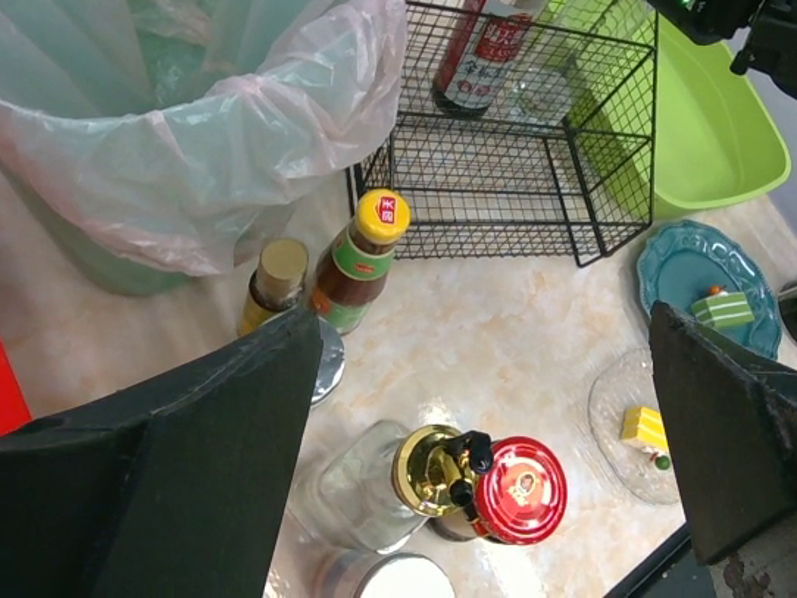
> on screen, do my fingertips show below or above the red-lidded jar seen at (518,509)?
Above
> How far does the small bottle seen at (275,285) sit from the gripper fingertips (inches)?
Around 10 in
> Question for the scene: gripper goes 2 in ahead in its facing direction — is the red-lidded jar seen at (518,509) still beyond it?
No
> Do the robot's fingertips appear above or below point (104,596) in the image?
Above
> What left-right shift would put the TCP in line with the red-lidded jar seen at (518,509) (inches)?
Right: 1 in
